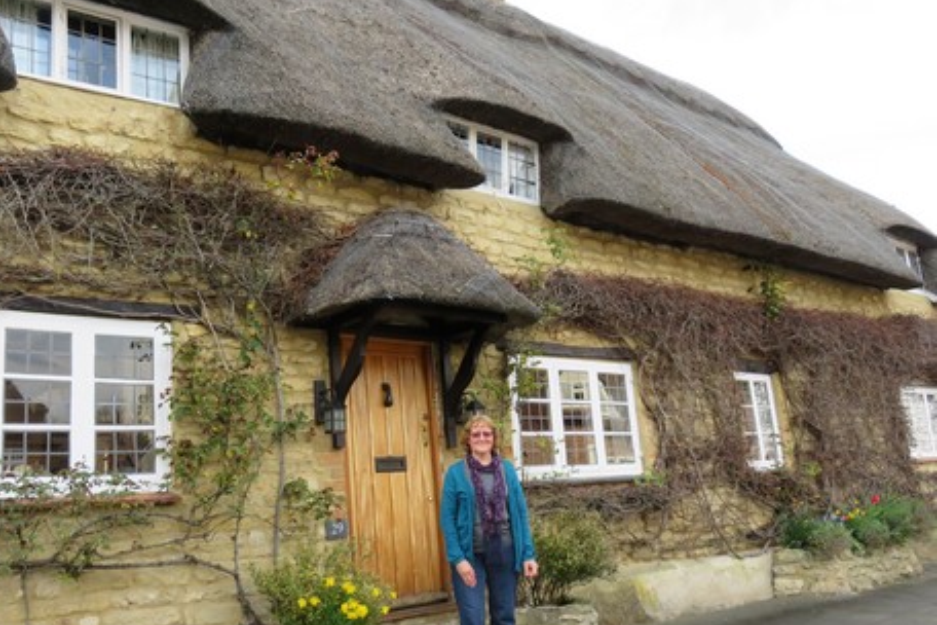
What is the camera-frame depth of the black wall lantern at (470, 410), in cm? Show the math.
Opposite edges: (465, 392), (465, 426)
Physical size across the view ≈ 29.8 cm
Size in pixels = 426 - 392 = 34 px
Focal length ≈ 700 px
Distance from the camera = focal length · physical size / size in pixels = 700 · 29.8 / 34 = 613.5 cm
